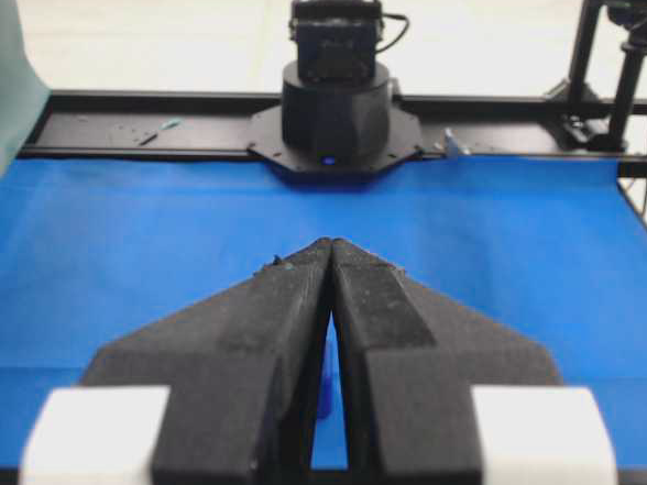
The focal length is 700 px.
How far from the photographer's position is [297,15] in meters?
0.736

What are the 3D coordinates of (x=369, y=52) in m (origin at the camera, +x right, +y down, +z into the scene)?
(0.048, -0.201, 0.736)

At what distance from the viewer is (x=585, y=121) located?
874 millimetres

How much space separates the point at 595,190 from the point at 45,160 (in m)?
0.608

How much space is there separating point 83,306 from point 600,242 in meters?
0.637

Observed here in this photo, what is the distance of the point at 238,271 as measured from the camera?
633 mm

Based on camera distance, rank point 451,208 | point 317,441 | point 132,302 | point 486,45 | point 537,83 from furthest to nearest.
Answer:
point 486,45 → point 537,83 → point 451,208 → point 317,441 → point 132,302

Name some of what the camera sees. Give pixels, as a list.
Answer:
- block (327,378)

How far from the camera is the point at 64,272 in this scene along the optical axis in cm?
62.8

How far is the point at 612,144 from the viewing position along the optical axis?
84.1cm

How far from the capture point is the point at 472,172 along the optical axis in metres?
0.757

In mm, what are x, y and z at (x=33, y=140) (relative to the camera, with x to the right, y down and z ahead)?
(-353, -125, 848)

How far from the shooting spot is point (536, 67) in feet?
8.772

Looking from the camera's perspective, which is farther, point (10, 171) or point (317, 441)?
point (10, 171)

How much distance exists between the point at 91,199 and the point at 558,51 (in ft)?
8.247

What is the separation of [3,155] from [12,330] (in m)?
0.752

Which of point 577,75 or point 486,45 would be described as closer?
point 577,75

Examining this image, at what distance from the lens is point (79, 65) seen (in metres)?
2.876
